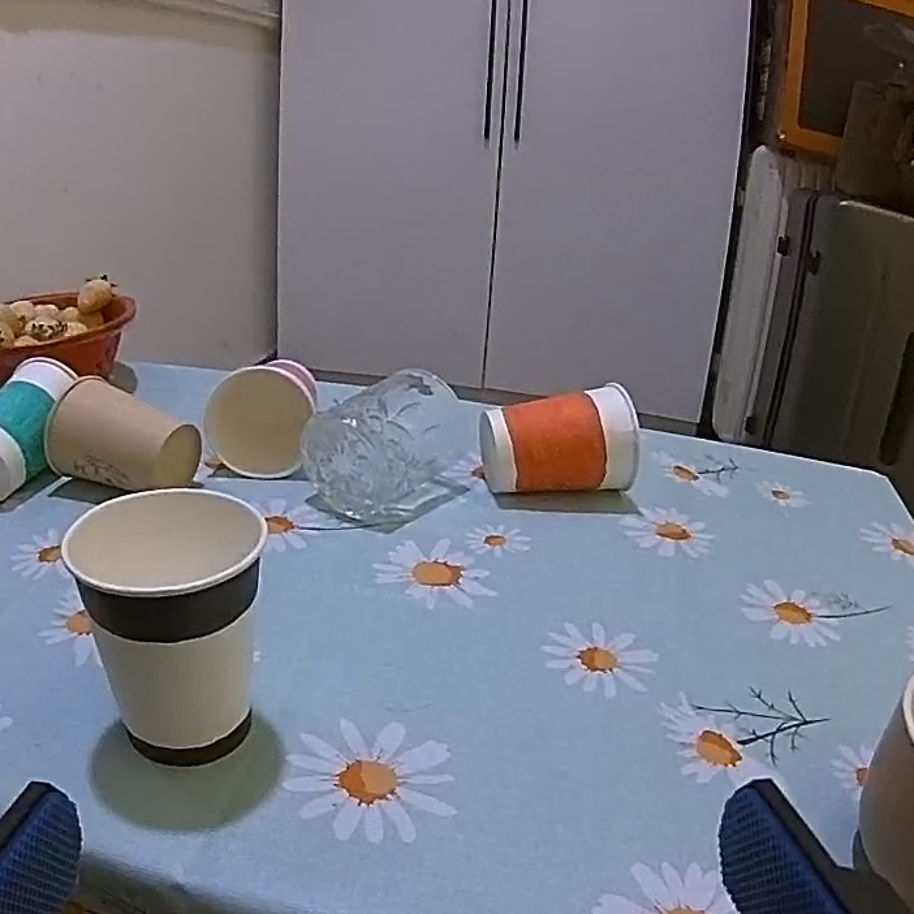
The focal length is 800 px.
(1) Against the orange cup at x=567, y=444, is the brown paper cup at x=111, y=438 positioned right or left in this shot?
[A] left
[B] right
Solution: A
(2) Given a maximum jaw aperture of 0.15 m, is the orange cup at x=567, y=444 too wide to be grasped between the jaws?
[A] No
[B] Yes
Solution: A
